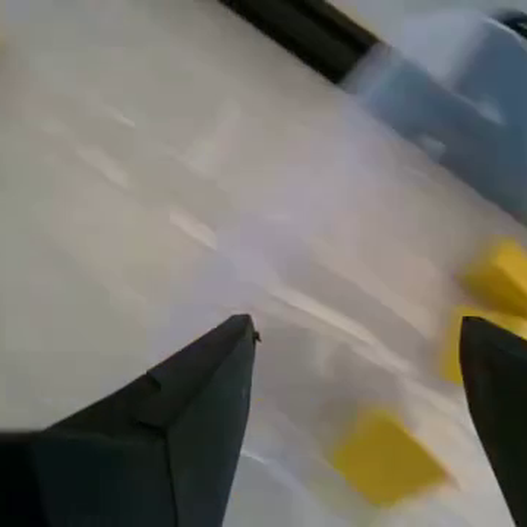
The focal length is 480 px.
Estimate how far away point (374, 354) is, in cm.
19.8
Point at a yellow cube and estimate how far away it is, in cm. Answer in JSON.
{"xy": [384, 461], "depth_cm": 17.6}
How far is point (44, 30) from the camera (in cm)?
21.3
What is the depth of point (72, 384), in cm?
18.6
